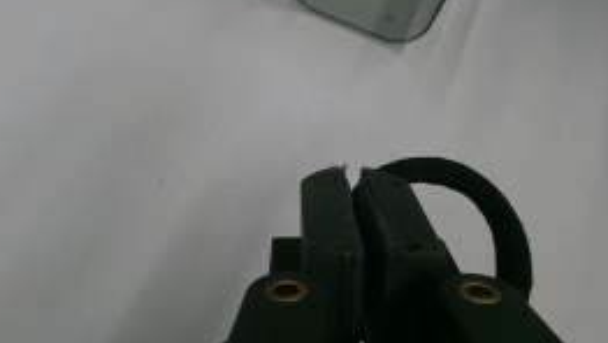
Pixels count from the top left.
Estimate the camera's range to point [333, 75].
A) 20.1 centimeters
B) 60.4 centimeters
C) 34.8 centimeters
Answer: A
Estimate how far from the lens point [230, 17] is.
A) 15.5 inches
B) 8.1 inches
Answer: B
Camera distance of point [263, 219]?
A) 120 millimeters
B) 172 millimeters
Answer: B
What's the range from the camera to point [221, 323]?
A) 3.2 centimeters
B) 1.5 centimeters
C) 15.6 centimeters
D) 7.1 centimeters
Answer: C
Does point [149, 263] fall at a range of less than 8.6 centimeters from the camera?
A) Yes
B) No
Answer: B
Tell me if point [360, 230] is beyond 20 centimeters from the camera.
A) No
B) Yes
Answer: A
